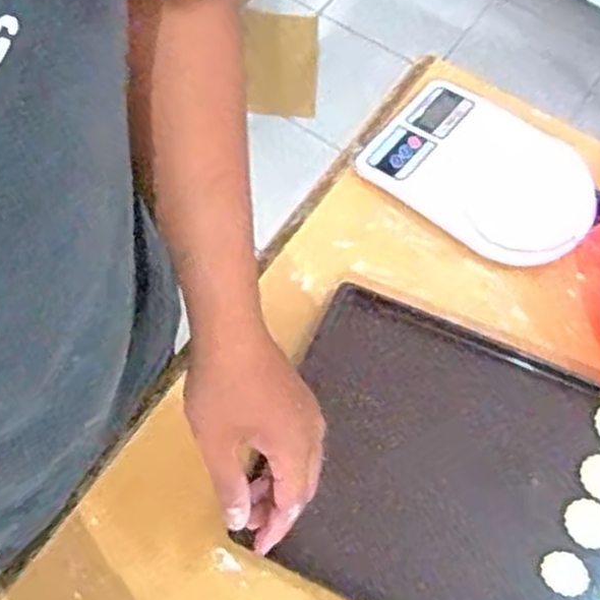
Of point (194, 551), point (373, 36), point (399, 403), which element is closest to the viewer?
point (194, 551)

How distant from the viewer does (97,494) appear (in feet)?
2.019

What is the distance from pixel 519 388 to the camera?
69.7cm

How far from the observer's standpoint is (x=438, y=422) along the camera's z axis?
67.6cm

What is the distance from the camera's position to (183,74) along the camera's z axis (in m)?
0.435

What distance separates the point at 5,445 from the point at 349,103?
1708 millimetres

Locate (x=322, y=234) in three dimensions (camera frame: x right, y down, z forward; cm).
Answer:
(1.9, -5.9, 73.2)

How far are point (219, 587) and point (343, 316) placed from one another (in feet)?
0.799

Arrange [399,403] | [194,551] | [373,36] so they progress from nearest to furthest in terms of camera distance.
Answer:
1. [194,551]
2. [399,403]
3. [373,36]

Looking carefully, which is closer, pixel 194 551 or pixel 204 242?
pixel 204 242

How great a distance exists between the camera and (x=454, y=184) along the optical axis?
2.489ft

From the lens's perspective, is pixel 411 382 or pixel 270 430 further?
pixel 411 382

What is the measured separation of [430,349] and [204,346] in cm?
26.7

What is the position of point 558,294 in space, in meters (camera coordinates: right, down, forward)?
(0.221, -0.006, 0.733)

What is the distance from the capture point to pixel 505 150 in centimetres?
76.8

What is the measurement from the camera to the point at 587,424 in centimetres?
68.7

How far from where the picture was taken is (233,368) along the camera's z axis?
1.603 ft

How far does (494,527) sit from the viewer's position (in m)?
0.645

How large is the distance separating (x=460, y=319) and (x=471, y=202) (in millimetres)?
111

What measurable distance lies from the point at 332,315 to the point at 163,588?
0.262m

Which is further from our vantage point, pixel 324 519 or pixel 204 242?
pixel 324 519

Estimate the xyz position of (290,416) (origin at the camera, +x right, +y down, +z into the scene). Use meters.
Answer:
(-0.007, 0.071, 0.498)

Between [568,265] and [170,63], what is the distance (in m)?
0.442
